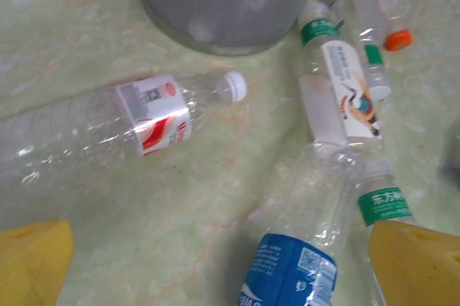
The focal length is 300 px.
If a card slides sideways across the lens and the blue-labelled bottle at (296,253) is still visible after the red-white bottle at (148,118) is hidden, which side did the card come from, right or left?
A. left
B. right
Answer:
A.
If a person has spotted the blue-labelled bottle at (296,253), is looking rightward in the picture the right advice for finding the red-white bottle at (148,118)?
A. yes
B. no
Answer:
B.
